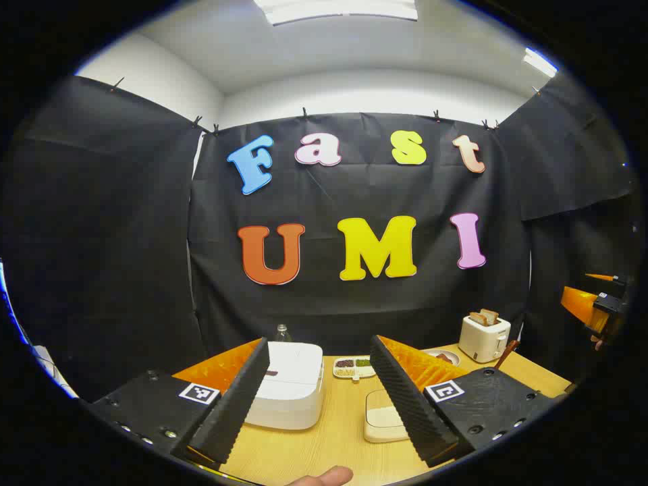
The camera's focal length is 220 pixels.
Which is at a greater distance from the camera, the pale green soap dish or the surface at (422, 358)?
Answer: can't see any pale green soap dish
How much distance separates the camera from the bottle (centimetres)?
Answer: 56.6
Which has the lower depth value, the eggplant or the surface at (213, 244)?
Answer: eggplant not found
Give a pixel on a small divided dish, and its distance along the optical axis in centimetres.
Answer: (354, 366), 61.9 cm
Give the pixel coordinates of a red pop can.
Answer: not found
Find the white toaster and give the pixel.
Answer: (484, 335)
